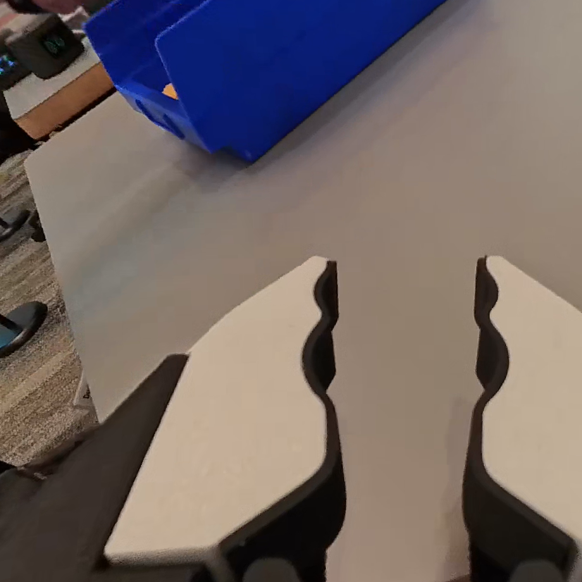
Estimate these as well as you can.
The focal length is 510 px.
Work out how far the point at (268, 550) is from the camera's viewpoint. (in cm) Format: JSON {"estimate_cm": 6.8}
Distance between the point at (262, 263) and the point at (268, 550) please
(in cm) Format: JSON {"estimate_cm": 25.1}
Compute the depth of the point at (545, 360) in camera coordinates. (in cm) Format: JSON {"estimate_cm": 8.3}
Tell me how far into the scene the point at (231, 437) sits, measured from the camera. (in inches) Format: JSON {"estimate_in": 3.1}
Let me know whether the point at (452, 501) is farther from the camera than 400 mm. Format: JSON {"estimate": false}
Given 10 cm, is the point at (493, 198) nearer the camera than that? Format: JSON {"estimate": false}
